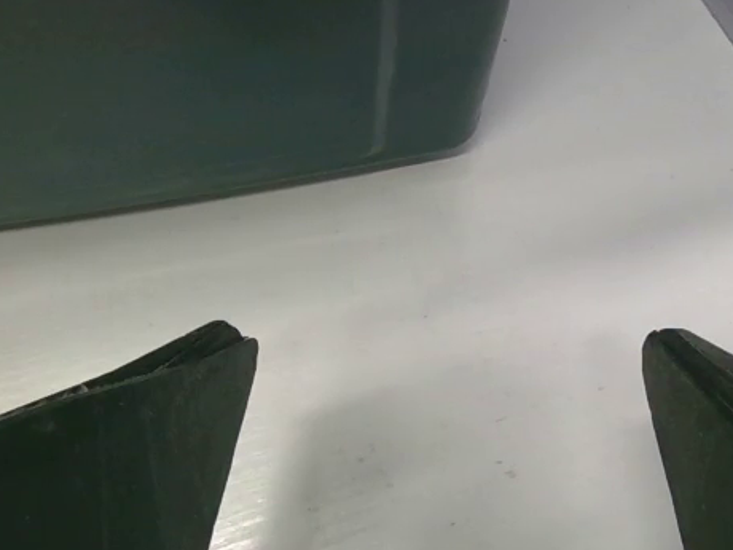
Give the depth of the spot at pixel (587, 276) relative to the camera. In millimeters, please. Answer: It's about 225mm away.
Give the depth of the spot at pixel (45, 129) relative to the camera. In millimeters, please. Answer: It's about 190mm away.
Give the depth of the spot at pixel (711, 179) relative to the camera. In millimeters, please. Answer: It's about 243mm away.
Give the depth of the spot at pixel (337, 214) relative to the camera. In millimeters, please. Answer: It's about 239mm away.
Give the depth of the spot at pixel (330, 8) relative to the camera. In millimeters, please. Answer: It's about 164mm away.
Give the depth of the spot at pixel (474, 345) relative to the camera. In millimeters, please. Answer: It's about 215mm away.
